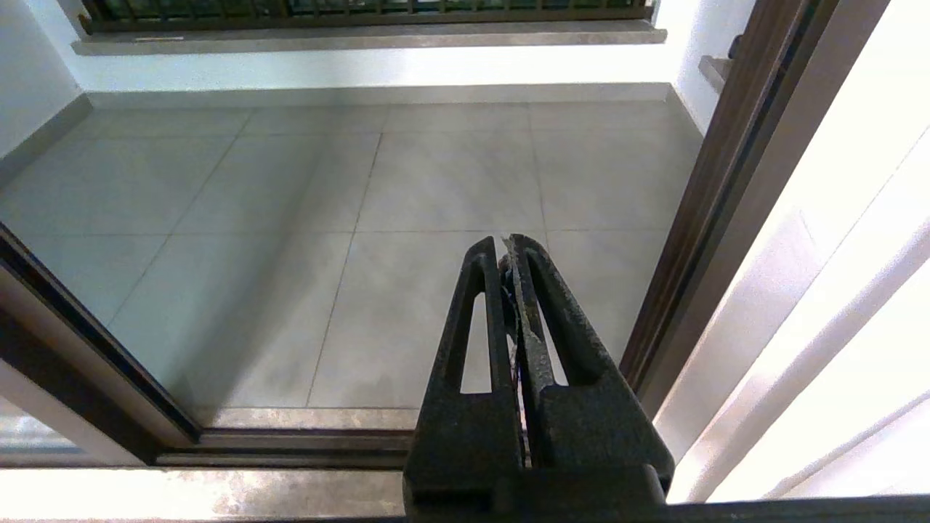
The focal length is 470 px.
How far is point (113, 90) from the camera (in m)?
2.032
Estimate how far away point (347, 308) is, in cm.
128.9
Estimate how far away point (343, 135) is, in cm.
184.7
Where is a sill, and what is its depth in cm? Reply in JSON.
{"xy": [625, 31], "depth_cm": 187.7}
